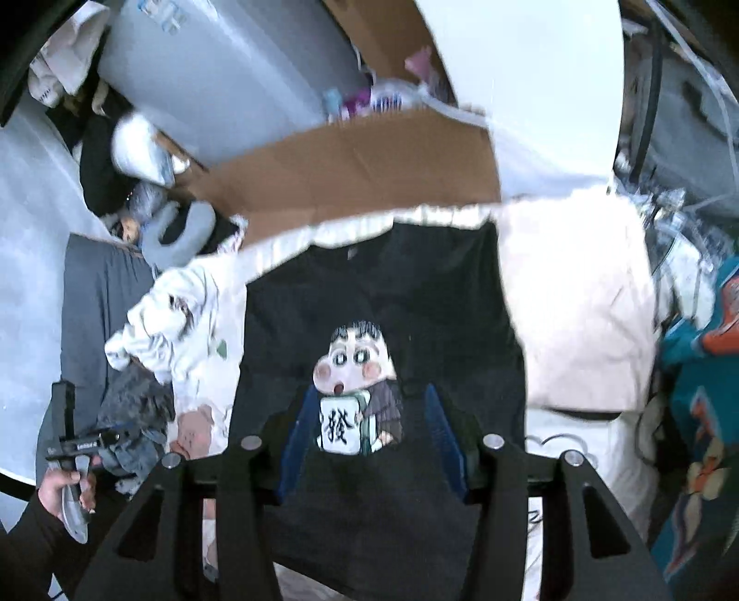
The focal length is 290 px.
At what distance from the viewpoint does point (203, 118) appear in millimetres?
521

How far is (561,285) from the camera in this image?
1.201 ft

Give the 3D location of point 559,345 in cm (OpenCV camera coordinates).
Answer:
(26.3, 4.7, 34.4)

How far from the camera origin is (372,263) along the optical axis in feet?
1.597

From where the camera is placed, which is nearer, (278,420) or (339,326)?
(278,420)

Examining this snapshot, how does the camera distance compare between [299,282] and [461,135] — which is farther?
[299,282]

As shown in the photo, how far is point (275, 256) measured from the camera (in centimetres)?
59.9

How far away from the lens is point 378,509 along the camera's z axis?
34.4 cm

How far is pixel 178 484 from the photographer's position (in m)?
0.050

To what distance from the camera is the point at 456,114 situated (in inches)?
12.55

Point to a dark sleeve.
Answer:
[29,539]

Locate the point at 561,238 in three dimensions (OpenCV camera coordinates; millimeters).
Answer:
(310, -123, 389)

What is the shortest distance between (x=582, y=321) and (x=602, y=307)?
0.155 ft

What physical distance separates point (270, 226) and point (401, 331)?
0.469 meters

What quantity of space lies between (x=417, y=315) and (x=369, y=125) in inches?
12.15

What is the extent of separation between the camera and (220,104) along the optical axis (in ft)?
1.598

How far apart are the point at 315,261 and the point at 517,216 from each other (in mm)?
376

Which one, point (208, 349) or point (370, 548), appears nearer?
point (370, 548)
